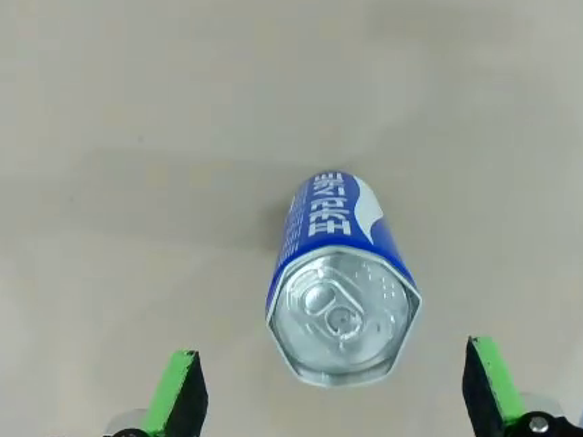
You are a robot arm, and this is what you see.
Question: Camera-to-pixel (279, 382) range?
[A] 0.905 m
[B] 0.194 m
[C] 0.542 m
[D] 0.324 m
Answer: [D] 0.324 m

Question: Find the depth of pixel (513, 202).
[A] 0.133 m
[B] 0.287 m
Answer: [B] 0.287 m

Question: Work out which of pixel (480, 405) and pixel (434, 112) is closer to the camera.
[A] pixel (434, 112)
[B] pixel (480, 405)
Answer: [B] pixel (480, 405)

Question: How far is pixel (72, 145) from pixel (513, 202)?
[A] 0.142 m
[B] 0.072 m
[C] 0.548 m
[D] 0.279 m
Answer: [D] 0.279 m

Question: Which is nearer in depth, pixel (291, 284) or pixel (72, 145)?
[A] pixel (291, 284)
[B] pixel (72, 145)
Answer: [A] pixel (291, 284)

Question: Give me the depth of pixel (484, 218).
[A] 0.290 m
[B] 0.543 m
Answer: [A] 0.290 m

